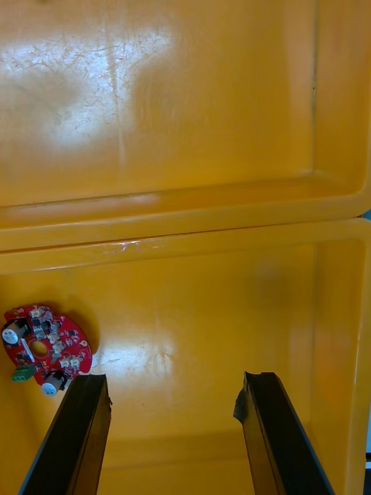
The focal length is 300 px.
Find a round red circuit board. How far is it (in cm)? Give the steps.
Location: (66, 348)
Endpoints: (29, 305), (57, 371)
Span in the image = √((57 − 29)² + (371 − 305)²) = 72 px
Actual span ≈ 6.9 cm
Depth = focal length × actual span ÷ span in the image = 300 × 6.9 ÷ 72 = 28.8 cm
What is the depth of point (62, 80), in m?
0.226
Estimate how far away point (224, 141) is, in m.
0.240
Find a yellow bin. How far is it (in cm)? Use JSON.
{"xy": [174, 341], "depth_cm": 29.4}
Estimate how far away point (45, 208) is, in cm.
24.0
